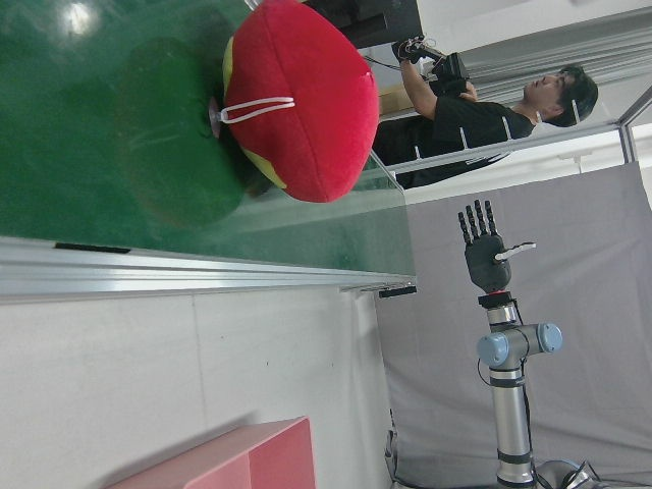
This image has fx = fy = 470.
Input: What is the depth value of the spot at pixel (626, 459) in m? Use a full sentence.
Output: Along the camera's viewing axis, the spot at pixel (626, 459) is 1.51 meters out.
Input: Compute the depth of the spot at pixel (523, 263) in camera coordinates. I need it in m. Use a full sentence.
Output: In camera coordinates, the spot at pixel (523, 263) has a depth of 1.64 meters.
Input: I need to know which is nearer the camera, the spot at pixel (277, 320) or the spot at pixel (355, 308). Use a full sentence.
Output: For the spot at pixel (277, 320) versus the spot at pixel (355, 308), closer to the camera is the spot at pixel (277, 320).
